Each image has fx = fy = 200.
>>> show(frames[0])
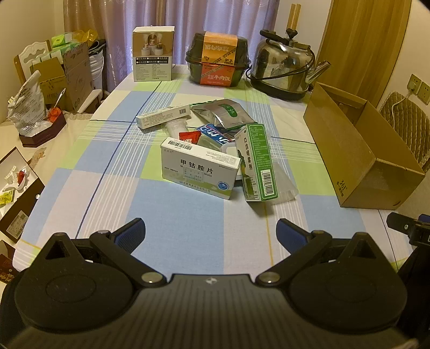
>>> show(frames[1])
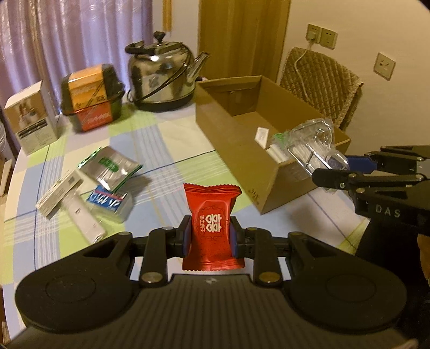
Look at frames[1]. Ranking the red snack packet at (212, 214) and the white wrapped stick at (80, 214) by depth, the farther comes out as the white wrapped stick.
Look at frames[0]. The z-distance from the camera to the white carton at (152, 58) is 0.557 metres.
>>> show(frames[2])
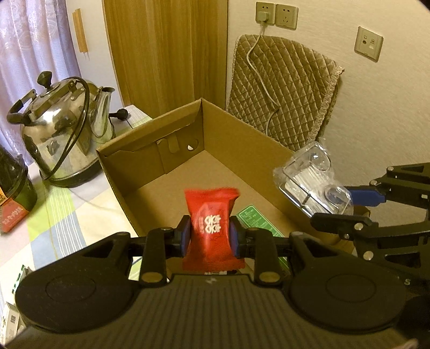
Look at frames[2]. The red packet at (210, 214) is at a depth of 0.141 metres.
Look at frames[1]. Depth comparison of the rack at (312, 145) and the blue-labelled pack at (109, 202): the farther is the blue-labelled pack.
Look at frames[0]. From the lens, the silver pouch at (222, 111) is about 0.404 metres away.
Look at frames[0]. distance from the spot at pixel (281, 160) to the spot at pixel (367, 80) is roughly 0.865 metres
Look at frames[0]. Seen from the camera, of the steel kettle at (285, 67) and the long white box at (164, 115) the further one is the steel kettle.
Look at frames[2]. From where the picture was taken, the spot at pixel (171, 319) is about 0.042 metres away.
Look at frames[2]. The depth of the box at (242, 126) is 0.308 metres.
